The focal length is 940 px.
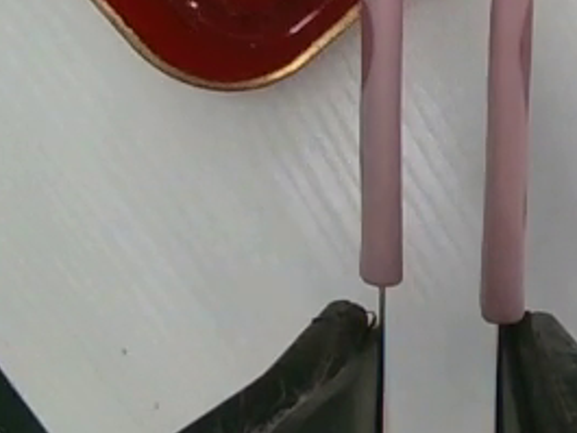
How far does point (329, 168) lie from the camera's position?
24.7 cm

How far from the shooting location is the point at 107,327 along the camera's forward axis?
27.8cm

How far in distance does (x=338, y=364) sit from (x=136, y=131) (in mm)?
161

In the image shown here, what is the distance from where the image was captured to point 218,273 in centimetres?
26.4

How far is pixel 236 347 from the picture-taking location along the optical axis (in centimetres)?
26.9

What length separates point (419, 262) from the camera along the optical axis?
0.25 m

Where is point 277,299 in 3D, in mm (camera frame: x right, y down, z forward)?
(-2, 22, 261)

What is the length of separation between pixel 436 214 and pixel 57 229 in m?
0.10

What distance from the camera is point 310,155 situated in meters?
0.25

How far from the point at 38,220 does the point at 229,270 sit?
5.5cm

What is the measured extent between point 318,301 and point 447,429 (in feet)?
0.17

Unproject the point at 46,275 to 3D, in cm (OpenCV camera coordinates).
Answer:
(-6.6, 1.6, 27.8)

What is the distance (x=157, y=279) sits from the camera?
26.9cm

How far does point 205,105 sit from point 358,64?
0.04 m

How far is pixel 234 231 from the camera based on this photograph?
0.26 metres

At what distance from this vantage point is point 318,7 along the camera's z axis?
235mm

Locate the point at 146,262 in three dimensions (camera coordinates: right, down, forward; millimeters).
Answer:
(-37, 12, 269)

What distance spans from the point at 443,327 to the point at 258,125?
0.07m
